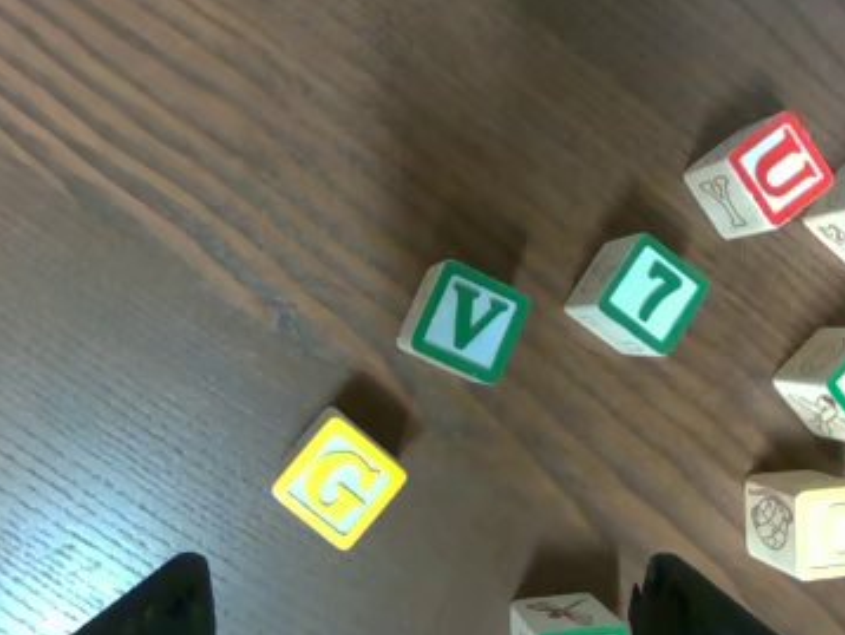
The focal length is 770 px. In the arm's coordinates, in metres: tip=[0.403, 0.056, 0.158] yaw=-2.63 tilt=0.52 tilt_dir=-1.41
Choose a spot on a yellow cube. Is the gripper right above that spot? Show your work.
Yellow cube: pixel (343, 480)
Going straight down, the gripper lands at: (327, 456)
Offset right in the picture ≈ 0.004 m
Offset up in the picture ≈ -0.007 m
Picture right, in the arm's axes = (cos(yaw), sin(yaw)) = (cos(-2.63), sin(-2.63)) = (-0.872, -0.490)
Picture up, in the arm's axes = (-sin(yaw), cos(yaw)) = (0.490, -0.872)
Move = offset right * picture right + offset up * picture up = 0.004 * (-0.872, -0.490) + (-0.007) * (0.490, -0.872) = (-0.007, 0.004) m
New position = tip + move = (0.403, 0.056) + (-0.007, 0.004) = (0.396, 0.060) m
Length of the move = sqrt((-0.007)^2 + 0.004^2) = 0.008 m
Lined up (within 0.02 m)? 0.008 < 0.02, so yes
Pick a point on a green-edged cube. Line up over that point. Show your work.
Green-edged cube: pixel (640, 291)
Going straight down, the gripper lands at: (327, 456)
Offset right in the picture ≈ 0.098 m
Offset up in the picture ≈ 0.050 m
Picture right, in the arm's axes = (cos(yaw), sin(yaw)) = (cos(-2.63), sin(-2.63)) = (-0.872, -0.490)
Picture up, in the arm's axes = (-sin(yaw), cos(yaw)) = (0.490, -0.872)
Move = offset right * picture right + offset up * picture up = 0.098 * (-0.872, -0.490) + 0.050 * (0.490, -0.872) = (-0.061, -0.092) m
New position = tip + move = (0.403, 0.056) + (-0.061, -0.092) = (0.342, -0.036) m
Length of the move = sqrt((-0.061)^2 + (-0.092)^2) = 0.110 m
Lined up before moving (within 0.02 m)? 0.110 >= 0.02, so no
